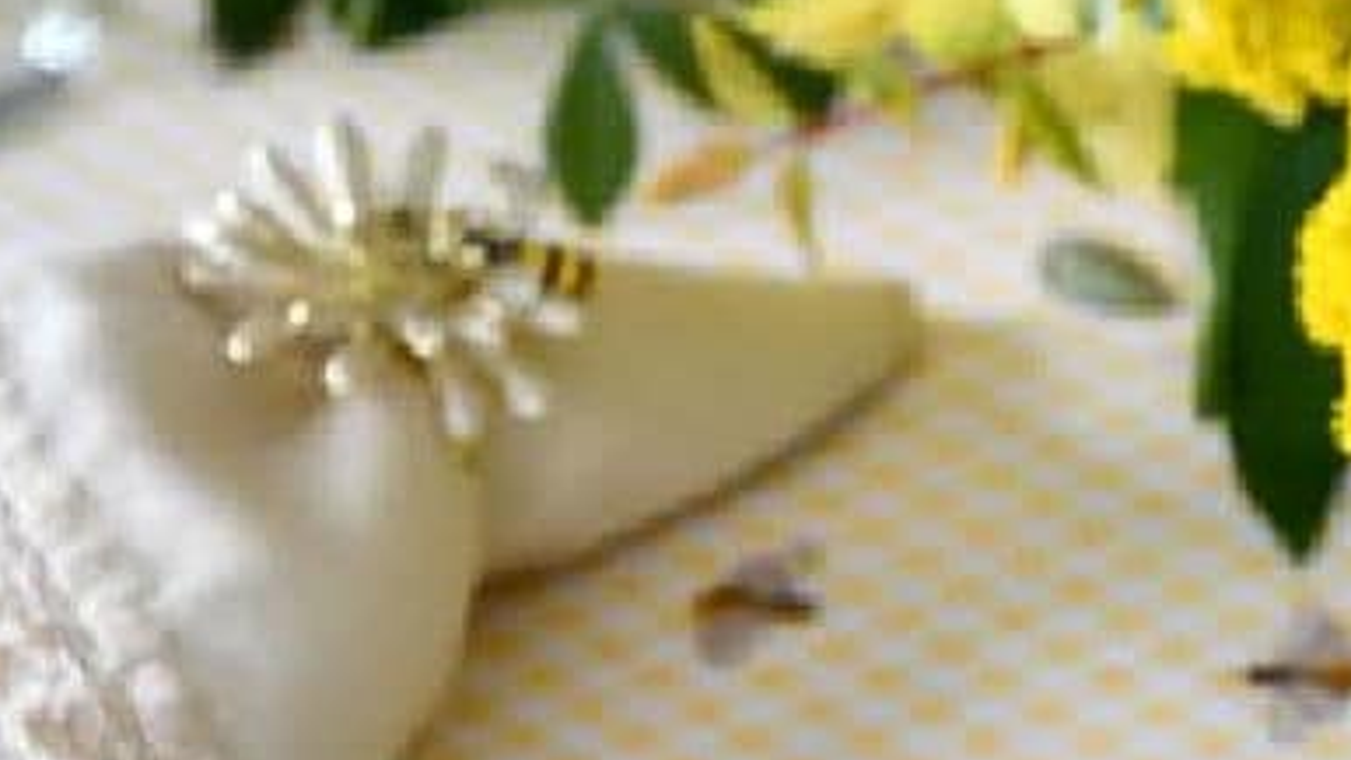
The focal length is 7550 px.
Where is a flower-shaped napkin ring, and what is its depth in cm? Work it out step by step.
Pixel: (386, 278)
Opposite edges: (194, 222), (575, 327)
Size in pixels = sqrt((575 - 194)^2 + (327 - 222)^2) = 395 px
Actual size ≈ 5.1 cm
Depth = focal length * actual size / size in pixels = 7550 * 5.1 / 395 = 97.5 cm
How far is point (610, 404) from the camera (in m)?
0.998
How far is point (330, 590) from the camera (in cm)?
93.7
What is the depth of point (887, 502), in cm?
102.4
